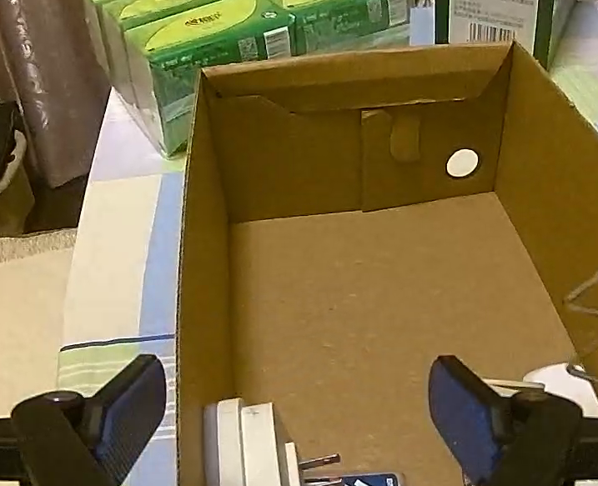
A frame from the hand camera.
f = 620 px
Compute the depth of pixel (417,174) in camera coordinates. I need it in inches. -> 17.6 in
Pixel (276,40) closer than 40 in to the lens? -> yes
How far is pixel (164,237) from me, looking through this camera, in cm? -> 46.2 cm
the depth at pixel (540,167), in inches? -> 14.9 in
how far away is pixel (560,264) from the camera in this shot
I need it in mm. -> 368 mm
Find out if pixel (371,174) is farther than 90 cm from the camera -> no
